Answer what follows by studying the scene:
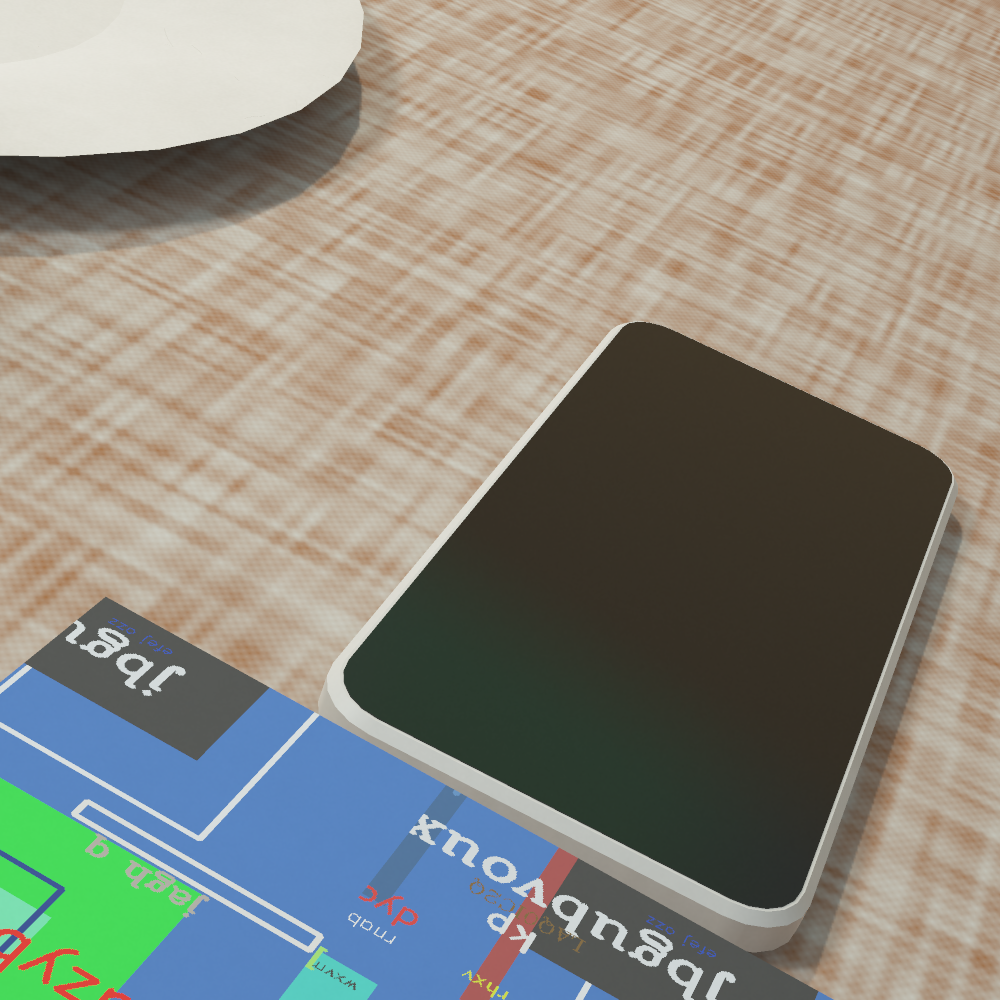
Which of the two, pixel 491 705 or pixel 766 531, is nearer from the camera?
pixel 491 705

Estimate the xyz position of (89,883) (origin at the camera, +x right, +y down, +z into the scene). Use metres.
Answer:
(-0.042, 0.039, 0.206)

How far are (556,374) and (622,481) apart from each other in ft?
0.158

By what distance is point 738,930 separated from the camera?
0.892 feet

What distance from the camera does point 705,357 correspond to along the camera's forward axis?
40.2 centimetres

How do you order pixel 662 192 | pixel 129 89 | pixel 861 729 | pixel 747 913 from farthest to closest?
pixel 662 192, pixel 129 89, pixel 861 729, pixel 747 913

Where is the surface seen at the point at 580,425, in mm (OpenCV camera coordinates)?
(15, -14, 364)

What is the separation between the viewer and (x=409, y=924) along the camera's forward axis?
8.48 inches

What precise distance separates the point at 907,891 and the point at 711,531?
0.251 ft

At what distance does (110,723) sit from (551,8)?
1.264 feet

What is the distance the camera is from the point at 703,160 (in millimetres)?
511

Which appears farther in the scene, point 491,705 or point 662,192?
point 662,192

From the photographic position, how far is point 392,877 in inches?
8.67

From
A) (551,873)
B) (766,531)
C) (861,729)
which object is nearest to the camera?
(551,873)

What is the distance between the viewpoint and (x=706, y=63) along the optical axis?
57.2 centimetres

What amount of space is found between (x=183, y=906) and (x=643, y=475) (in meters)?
0.167

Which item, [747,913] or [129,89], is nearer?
[747,913]

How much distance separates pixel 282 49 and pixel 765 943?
0.255 metres

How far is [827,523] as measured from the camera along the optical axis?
1.191 ft

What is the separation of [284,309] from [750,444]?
0.302 ft

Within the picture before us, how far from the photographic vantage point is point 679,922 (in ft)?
0.750

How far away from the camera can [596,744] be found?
29.0 cm

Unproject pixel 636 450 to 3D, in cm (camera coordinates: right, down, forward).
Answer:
(2.5, -0.9, 36.3)
